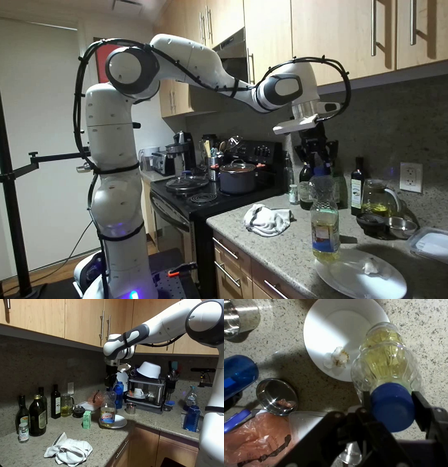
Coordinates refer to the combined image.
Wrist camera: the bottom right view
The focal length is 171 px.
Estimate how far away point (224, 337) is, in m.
0.398
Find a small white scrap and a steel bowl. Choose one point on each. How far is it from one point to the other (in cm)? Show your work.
Small white scrap: pixel (340, 357), depth: about 42.6 cm
Steel bowl: pixel (277, 395), depth: about 54.5 cm
Difference across the image: about 23.8 cm
Depth difference = 54.5 - 42.6 = 11.9 cm
Distance = sqrt(difference across the image^2 + depth difference^2) = sqrt(23.8^2 + 11.9^2) = 26.6 cm
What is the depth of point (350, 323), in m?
0.415
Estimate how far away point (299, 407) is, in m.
0.556
